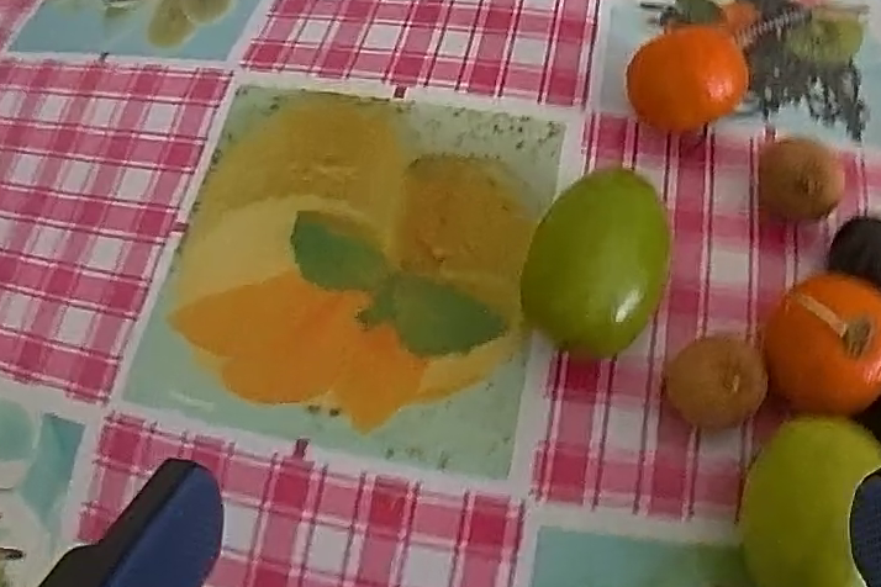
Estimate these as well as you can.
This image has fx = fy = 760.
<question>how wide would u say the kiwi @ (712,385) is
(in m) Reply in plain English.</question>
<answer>Around 0.026 m across.</answer>
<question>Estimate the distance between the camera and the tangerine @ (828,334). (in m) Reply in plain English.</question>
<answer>0.175 m, roughly.</answer>
